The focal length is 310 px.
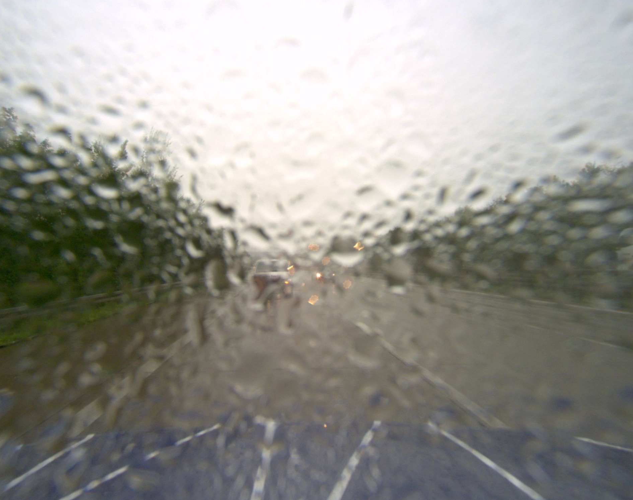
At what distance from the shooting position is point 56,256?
11.9 meters

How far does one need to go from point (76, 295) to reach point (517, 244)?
5471 cm

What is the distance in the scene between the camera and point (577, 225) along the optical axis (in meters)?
44.8

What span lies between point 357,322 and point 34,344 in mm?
7895

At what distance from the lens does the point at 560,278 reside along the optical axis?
522 inches

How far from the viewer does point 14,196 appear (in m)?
11.1

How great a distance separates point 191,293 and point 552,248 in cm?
4557

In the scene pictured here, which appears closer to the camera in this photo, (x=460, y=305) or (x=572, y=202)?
(x=460, y=305)

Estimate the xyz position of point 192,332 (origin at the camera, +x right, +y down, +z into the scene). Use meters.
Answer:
(-3.30, 2.17, 7.50)

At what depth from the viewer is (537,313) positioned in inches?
373

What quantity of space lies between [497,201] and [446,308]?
5614cm

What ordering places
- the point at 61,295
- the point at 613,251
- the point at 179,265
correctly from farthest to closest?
1. the point at 613,251
2. the point at 179,265
3. the point at 61,295

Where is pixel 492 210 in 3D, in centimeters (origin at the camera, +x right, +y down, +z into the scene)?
(2953, -661, 5809)

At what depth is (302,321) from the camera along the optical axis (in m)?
8.50

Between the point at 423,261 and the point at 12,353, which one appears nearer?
the point at 12,353

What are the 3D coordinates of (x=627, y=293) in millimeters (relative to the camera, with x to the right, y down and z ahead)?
(9507, 1422, 10943)

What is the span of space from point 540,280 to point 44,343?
1736cm

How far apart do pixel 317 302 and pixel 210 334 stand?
6.13 metres

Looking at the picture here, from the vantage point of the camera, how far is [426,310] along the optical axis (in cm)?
1015

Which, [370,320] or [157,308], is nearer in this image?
[370,320]

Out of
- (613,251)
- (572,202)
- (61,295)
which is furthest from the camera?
(572,202)

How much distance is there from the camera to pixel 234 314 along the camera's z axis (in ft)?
33.5

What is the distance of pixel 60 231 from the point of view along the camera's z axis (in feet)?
38.4
